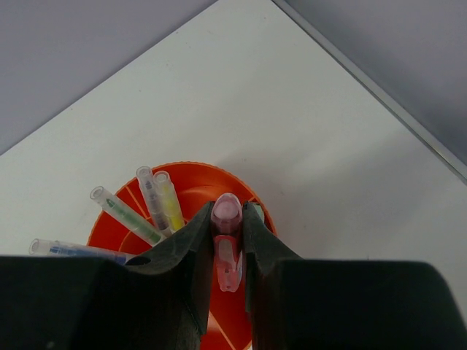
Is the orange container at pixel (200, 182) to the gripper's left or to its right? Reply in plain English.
From what I can see, left.
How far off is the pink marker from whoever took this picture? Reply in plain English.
About 118 mm.
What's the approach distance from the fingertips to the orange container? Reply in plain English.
78 mm along the approach axis.
